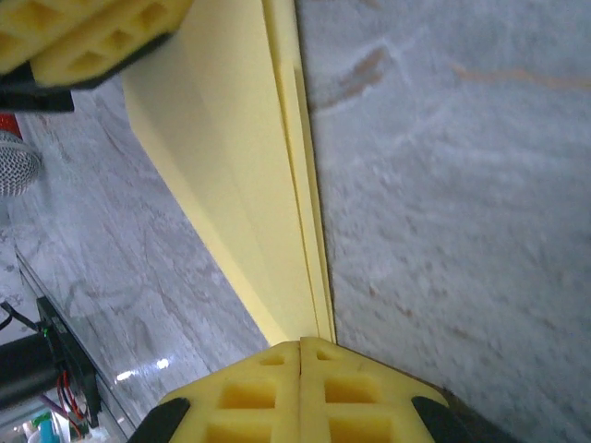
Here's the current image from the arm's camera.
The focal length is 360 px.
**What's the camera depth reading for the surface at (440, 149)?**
Roughly 6 cm from the viewpoint.

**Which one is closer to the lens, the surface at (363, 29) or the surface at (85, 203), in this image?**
It looks like the surface at (363, 29) is nearer.

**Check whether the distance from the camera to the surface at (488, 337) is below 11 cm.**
yes

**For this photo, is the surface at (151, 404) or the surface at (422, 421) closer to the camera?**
The surface at (422, 421) sits closer.

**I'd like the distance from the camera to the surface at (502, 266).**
Maybe 6 cm.

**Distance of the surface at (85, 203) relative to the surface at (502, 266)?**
Just about 24 cm.

